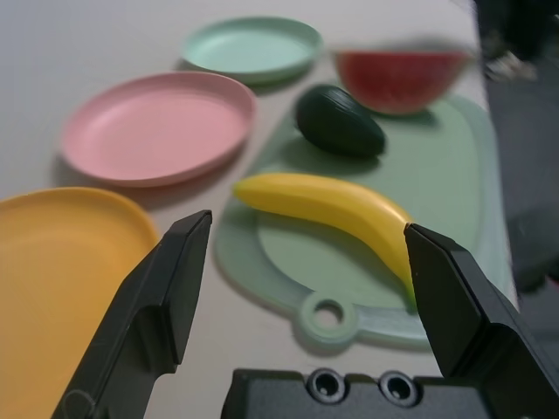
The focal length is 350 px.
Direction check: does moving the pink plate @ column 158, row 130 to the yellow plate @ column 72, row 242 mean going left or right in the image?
left
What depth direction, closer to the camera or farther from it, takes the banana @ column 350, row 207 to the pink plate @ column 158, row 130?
farther
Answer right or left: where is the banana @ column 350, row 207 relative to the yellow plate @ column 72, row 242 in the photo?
right
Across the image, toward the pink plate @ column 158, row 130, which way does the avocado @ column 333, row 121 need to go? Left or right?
left
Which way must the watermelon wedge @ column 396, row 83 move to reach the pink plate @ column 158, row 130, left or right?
left
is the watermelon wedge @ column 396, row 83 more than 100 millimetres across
no
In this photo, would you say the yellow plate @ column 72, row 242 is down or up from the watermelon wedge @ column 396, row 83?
down
